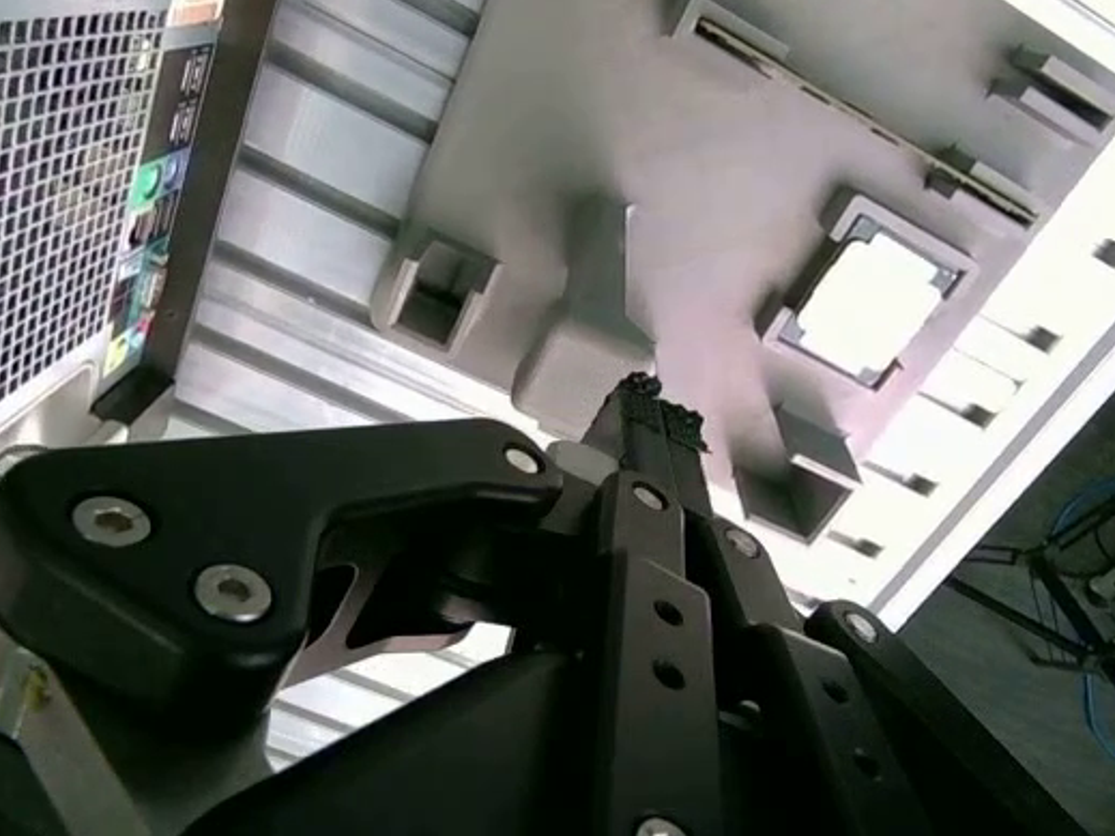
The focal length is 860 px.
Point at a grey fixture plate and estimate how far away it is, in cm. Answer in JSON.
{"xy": [587, 95], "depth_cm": 30.3}
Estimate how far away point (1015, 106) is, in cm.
29.2
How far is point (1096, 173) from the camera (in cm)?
31.4
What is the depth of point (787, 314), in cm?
32.8
